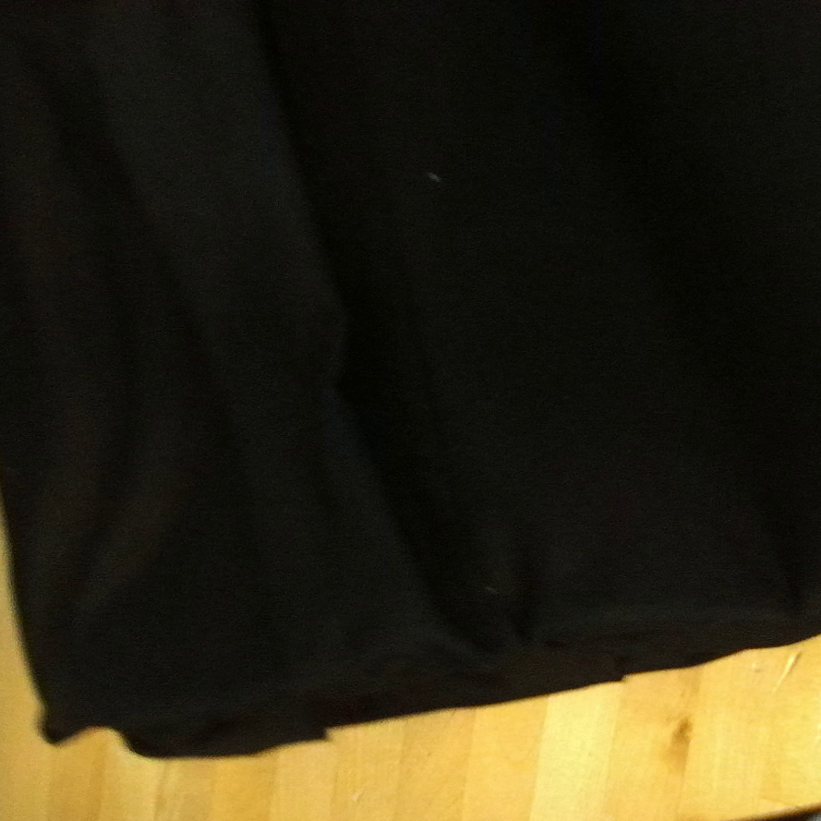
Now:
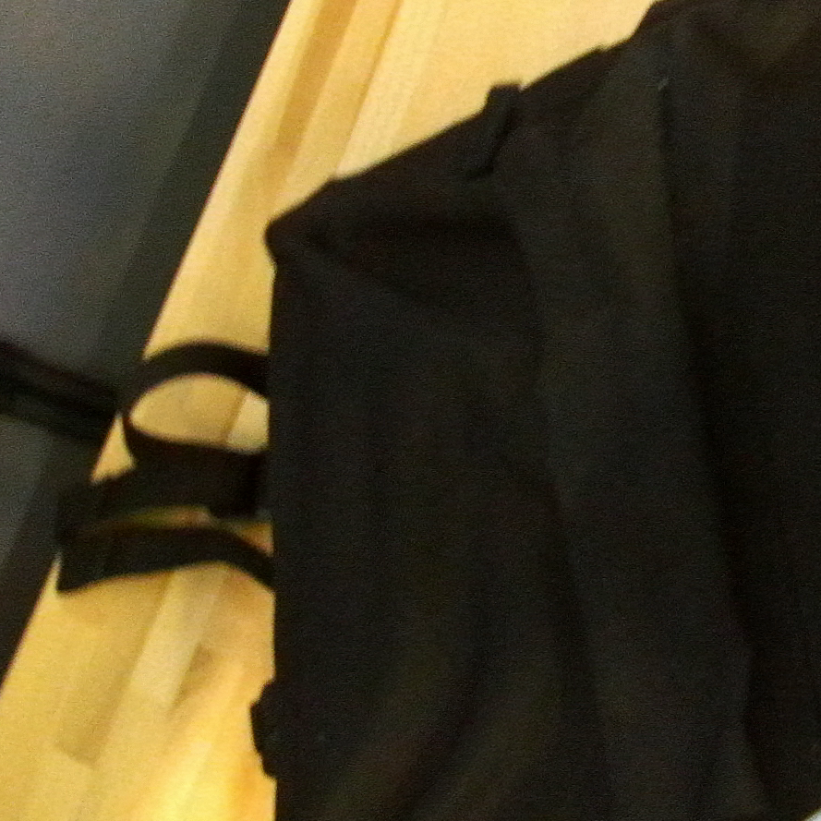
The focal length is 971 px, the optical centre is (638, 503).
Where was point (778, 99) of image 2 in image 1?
out of view
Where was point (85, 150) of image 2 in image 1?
out of view
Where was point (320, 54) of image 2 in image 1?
out of view
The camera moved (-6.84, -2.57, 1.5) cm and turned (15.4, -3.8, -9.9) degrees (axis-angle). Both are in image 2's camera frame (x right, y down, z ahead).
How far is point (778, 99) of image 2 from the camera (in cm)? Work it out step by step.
Same point in image 1: out of view, so can't triangulate
Depth ≈ 25.1 cm
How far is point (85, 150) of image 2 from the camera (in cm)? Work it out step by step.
Same point in image 1: out of view, so can't triangulate
Depth ≈ 58.6 cm
